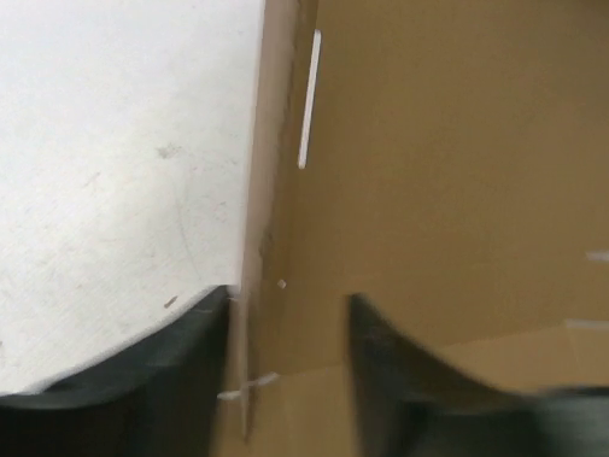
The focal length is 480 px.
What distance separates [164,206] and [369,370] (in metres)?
0.331

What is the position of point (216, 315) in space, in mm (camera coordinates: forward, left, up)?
(116, 22, -21)

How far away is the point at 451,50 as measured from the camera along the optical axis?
274 millimetres

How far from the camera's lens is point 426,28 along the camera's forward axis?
0.867 feet

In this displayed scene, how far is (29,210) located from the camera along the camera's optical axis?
374 mm

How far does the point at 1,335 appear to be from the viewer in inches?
13.34

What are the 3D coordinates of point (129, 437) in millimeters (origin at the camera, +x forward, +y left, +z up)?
(61, 23, -28)

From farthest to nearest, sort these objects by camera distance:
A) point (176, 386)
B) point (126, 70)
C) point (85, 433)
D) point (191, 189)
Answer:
point (126, 70) > point (191, 189) > point (176, 386) > point (85, 433)

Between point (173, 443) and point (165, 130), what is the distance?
0.364 meters

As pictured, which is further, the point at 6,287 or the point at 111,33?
the point at 111,33

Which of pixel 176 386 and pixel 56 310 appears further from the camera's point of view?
pixel 56 310

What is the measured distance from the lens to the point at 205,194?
39.4cm

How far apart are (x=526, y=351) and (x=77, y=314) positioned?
0.343 m

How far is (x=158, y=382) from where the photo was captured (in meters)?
0.077

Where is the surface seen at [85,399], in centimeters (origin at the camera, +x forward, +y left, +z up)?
(6.1, 2.9, -2.3)

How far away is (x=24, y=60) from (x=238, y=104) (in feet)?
0.628

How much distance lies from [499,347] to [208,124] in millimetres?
302

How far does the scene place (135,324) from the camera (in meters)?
0.352

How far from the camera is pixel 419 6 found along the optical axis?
257 millimetres

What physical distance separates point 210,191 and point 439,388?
0.342 meters

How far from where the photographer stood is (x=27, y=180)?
382 millimetres

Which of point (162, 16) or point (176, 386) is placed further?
point (162, 16)

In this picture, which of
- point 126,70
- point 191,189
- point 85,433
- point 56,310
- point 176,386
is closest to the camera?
point 85,433
